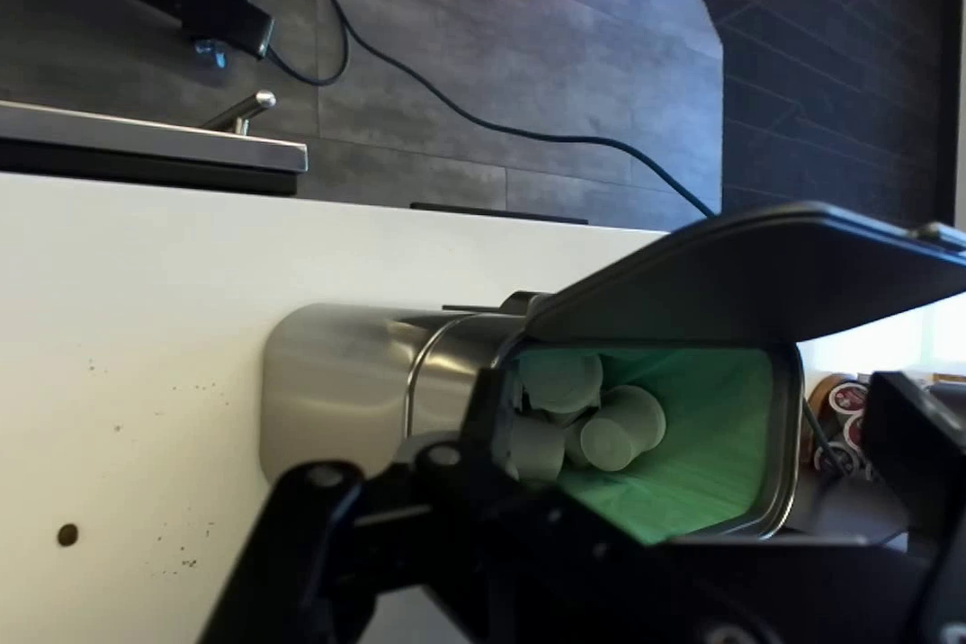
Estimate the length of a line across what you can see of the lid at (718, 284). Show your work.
Actual size ≈ 16.2 cm
Edge pixels: (528, 315), (959, 246)
Apparent size = √((959 - 528)² + (315 - 246)²) = 436 px
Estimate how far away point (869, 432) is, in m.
0.157
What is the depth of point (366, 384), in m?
0.291
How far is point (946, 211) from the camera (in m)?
3.732
